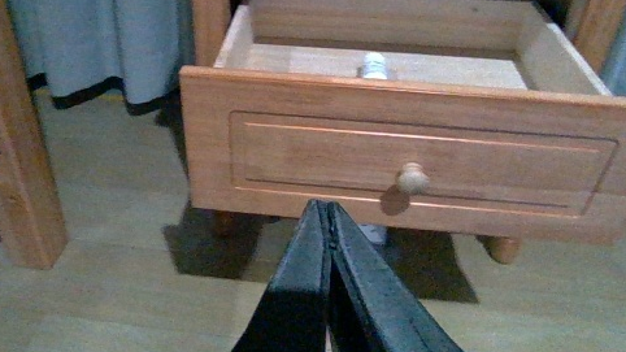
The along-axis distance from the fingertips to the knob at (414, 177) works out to 24.3cm.
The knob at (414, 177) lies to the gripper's right.
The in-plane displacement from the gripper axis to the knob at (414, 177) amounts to 10.1cm to the right and 17.4cm down.
